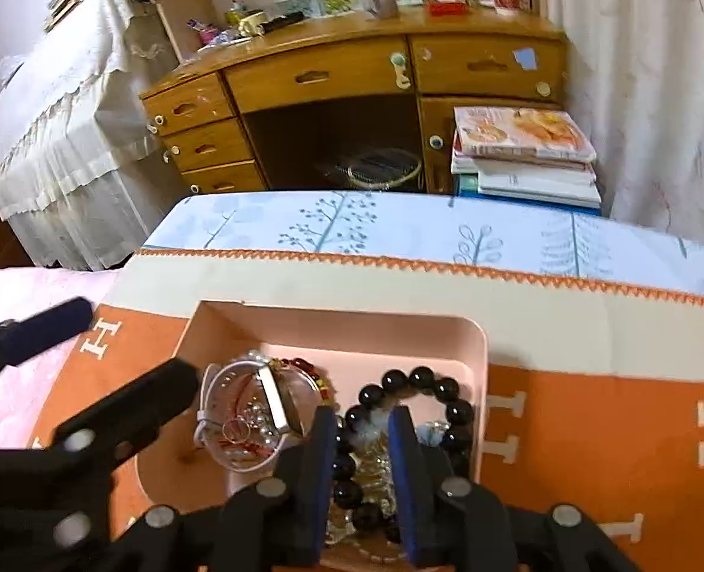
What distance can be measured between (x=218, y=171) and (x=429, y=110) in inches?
27.44

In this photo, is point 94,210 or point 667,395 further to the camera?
point 94,210

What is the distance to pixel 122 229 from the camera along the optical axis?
131.8 centimetres

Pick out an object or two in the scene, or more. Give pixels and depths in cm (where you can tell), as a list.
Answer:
- pink tray (359, 338): 21.6 cm
- black bead bracelet (419, 380)
- white-strapped watch (269, 407)

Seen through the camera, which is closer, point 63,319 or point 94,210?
point 63,319

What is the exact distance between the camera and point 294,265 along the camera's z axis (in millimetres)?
299

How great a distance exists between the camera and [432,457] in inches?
3.49

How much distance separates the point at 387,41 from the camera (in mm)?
692

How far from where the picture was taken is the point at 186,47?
1036mm

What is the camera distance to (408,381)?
20.0 cm

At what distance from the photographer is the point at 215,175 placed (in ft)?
3.73

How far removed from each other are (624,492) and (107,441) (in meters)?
0.23

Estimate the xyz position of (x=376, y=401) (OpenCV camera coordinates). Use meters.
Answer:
(0.013, 0.063, 0.193)

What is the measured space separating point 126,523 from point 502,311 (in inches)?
11.84

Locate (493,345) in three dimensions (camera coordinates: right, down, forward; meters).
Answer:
(0.088, 0.036, 0.214)

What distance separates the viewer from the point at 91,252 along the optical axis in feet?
4.65

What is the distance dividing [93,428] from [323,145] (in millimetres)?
1350
